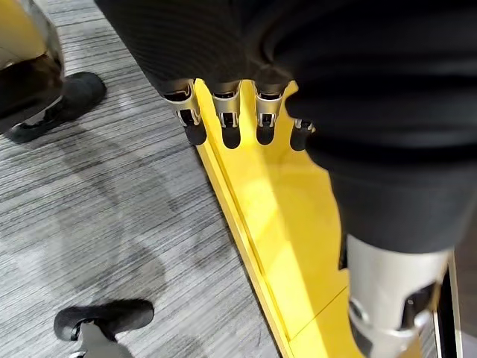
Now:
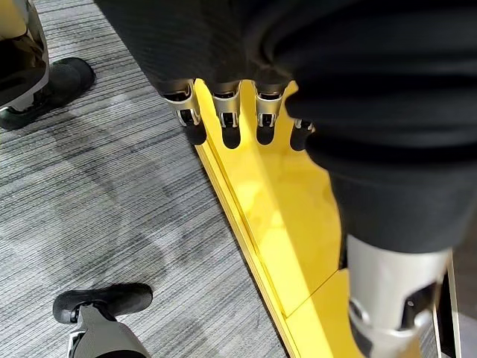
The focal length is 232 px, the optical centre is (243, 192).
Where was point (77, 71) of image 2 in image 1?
[89, 85]
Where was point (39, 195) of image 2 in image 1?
[45, 208]
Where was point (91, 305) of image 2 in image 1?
[92, 322]
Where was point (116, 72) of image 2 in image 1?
[127, 87]
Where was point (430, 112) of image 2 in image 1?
on the gripper
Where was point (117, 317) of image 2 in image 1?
[117, 334]
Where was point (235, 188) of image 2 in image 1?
[242, 207]
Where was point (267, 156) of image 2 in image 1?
[275, 175]
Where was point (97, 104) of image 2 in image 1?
[107, 118]
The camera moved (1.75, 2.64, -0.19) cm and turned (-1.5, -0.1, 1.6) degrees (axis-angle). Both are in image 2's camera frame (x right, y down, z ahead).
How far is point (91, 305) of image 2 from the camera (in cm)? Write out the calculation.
Match in image 1: (92, 322)
Lens distortion: small
Without the rotation = (92, 322) rotated by (1.5, 0.1, -1.6) degrees = (98, 318)
Parallax in y = 318 - 305 = 13 px
Pixels from centre = 318 - 192 = 126 px
Depth = (focal length * move down - pixels from centre * move ahead) / parallax = (232 * 2.64 - 126 * (-0.19)) / 13 = (612.48 - (-23.94)) / 13 = 636.42 / 13 = 49.0 cm
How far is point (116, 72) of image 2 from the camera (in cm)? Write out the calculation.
Match in image 1: (127, 87)
Lens distortion: small
Without the rotation = (127, 87) rotated by (1.5, 0.1, -1.6) degrees = (123, 83)
Parallax in y = 83 - 72 = 11 px
Pixels from centre = 83 - 192 = -109 px
Depth = (focal length * move down - pixels from centre * move ahead) / parallax = (232 * 2.64 - (-109) * (-0.19)) / 11 = (612.48 - 20.71) / 11 = 591.77 / 11 = 53.8 cm
